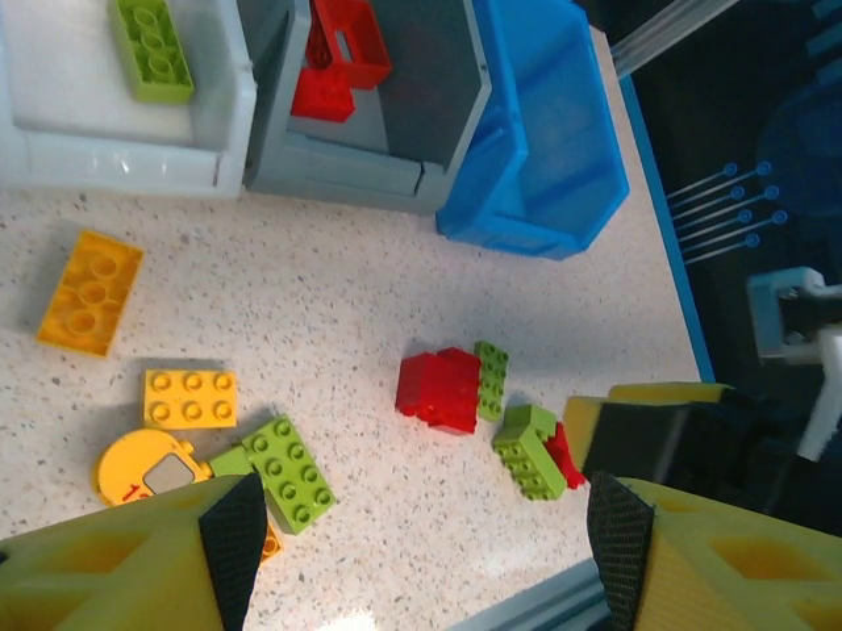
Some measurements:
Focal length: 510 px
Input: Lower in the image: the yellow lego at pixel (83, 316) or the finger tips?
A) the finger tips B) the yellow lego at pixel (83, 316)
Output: A)
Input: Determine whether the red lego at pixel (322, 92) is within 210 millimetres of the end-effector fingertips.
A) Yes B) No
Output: B)
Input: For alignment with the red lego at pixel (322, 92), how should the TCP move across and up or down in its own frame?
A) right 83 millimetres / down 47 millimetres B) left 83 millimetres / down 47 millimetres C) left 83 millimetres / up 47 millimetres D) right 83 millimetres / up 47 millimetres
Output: C)
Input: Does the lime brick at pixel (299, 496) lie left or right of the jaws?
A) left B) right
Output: A)
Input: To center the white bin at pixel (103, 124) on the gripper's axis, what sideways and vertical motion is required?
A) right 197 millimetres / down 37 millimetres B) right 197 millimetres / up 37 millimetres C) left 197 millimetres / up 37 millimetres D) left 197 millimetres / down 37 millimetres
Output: C)
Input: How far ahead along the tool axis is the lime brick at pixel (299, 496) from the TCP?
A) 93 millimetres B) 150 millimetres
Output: B)
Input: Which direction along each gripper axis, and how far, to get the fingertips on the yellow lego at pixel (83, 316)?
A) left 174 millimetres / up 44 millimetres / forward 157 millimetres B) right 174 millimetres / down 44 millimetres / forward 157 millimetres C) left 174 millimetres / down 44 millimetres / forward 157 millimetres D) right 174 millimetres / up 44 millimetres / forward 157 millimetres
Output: C)
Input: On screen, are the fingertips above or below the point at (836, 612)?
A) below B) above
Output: B)
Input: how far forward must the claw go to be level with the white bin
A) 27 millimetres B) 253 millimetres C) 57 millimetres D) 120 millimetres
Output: B)
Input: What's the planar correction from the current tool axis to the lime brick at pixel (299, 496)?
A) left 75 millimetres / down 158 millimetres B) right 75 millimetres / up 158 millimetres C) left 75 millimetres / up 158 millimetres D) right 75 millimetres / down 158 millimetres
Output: A)
